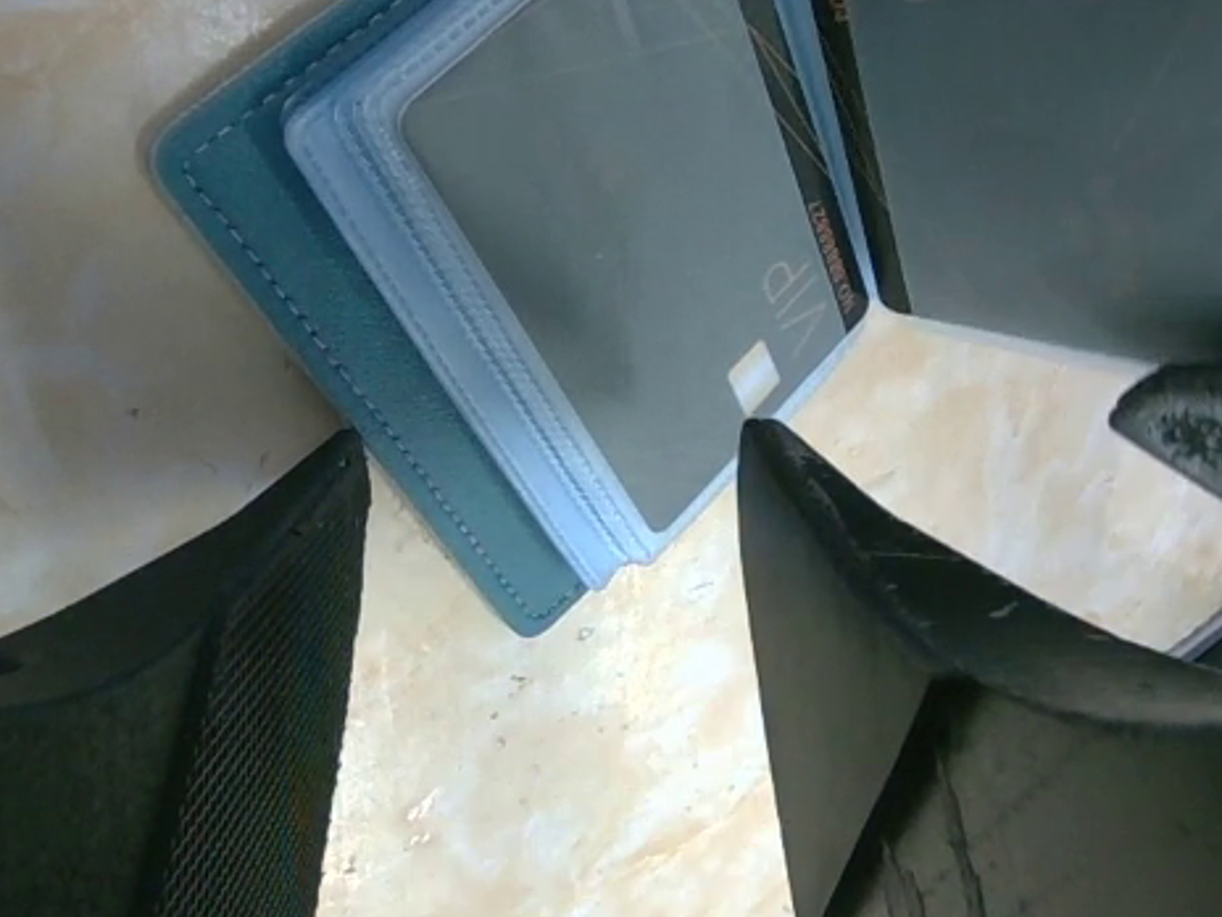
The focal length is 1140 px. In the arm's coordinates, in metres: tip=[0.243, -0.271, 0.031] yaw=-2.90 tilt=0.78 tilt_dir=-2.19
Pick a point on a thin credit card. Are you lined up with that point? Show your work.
Thin credit card: at (612, 143)
Where the gripper would land if it went straight down: (537, 434)
Error right in the picture ≈ 0.008 m
Error up in the picture ≈ 0.039 m
Picture right, in the arm's axes = (cos(yaw), sin(yaw)) = (cos(-2.90), sin(-2.90)) = (-0.971, -0.239)
Picture up, in the arm's axes = (-sin(yaw), cos(yaw)) = (0.239, -0.971)
Move = error right * picture right + error up * picture up = 0.008 * (-0.971, -0.239) + 0.039 * (0.239, -0.971) = (0.002, -0.040) m
New position = tip + move = (0.243, -0.271) + (0.002, -0.040) = (0.245, -0.311) m
Distance to move = sqrt(0.002^2 + (-0.040)^2) = 0.040 m
Lined up (within 0.02 m)? 0.040 >= 0.02, so no
